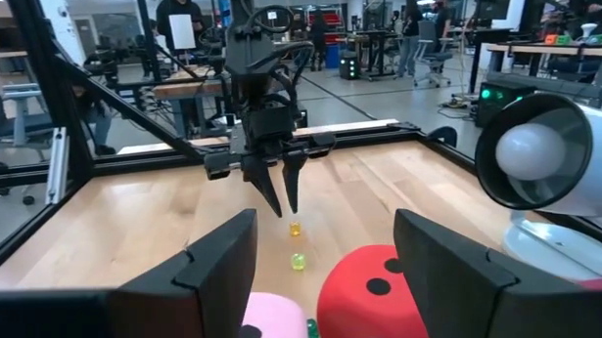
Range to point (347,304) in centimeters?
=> 22.0 cm
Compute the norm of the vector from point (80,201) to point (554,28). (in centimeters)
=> 396.9 cm
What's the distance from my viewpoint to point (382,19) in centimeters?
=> 517.7 cm
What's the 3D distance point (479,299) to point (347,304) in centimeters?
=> 16.9 cm
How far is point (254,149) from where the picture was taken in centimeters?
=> 41.8 cm
